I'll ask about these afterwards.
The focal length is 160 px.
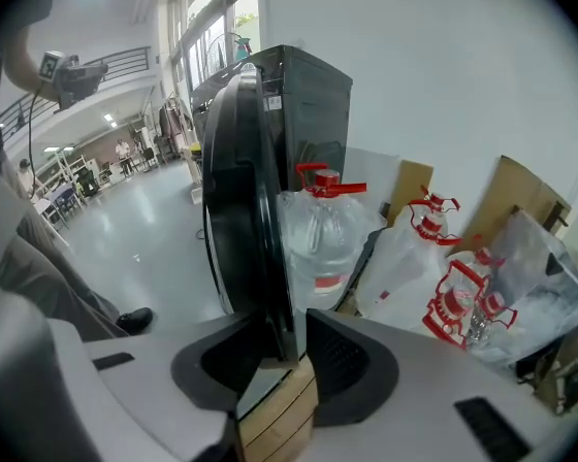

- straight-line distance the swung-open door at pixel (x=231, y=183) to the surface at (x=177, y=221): 1498mm
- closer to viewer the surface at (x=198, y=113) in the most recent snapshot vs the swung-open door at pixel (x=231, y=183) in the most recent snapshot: the swung-open door at pixel (x=231, y=183) in the most recent snapshot
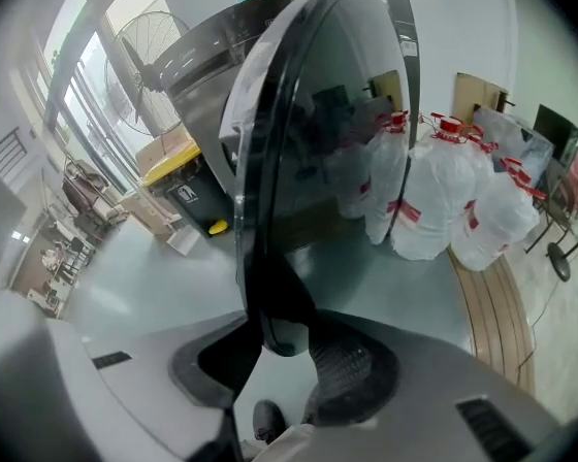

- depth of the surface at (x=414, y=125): 298mm
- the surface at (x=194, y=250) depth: 1002mm
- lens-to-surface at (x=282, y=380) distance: 444mm
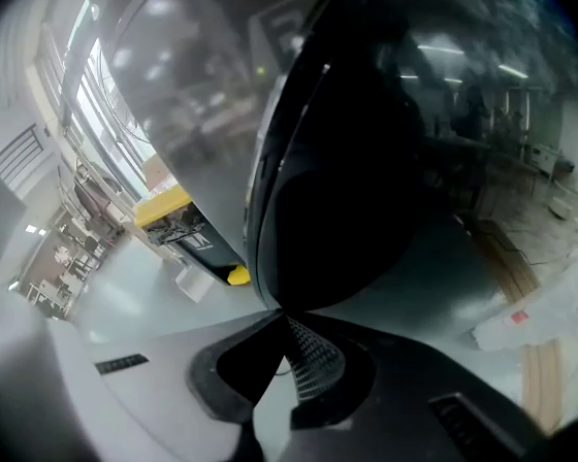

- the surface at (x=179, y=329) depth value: 680mm
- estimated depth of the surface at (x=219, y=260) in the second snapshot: 883mm
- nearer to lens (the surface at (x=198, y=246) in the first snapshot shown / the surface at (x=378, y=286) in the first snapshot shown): the surface at (x=378, y=286) in the first snapshot shown
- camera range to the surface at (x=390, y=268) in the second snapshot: 583mm
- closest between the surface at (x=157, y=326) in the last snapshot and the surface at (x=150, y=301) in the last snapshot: the surface at (x=157, y=326) in the last snapshot
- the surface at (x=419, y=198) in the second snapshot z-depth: 411mm
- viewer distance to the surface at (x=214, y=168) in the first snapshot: 85mm
